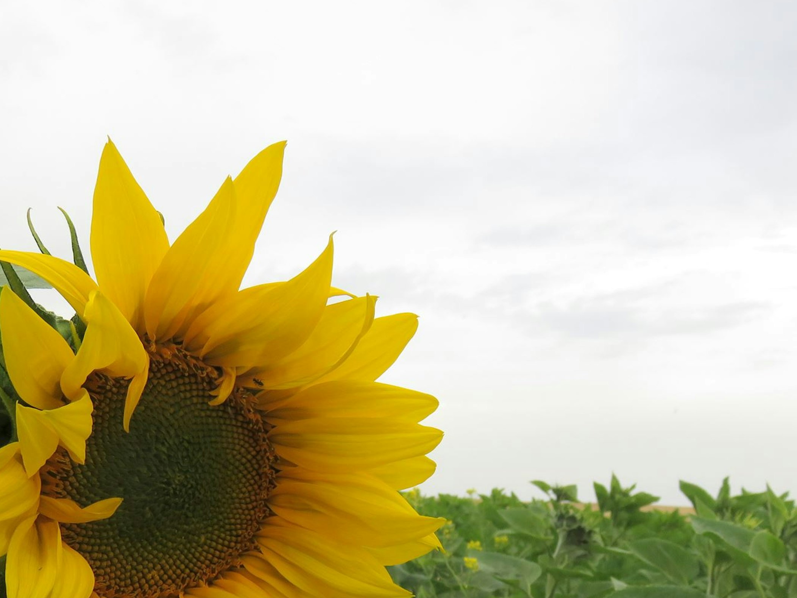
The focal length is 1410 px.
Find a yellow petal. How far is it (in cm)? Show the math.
Location: (238, 235)
Endpoints: (178, 333), (282, 142)
Size in pixels = √((282 − 178)² + (333 − 142)²) = 217 px
True size ≈ 6.7 cm
Distance from the camera = focal length × true size / size in pixels = 1410 × 6.7 / 217 = 43.5 cm
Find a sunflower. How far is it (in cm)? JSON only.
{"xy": [190, 478], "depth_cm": 46.7}
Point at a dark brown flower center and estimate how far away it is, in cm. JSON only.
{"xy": [168, 481], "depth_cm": 46.3}
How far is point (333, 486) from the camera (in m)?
0.479
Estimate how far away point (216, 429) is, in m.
0.467
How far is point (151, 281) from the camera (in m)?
0.432
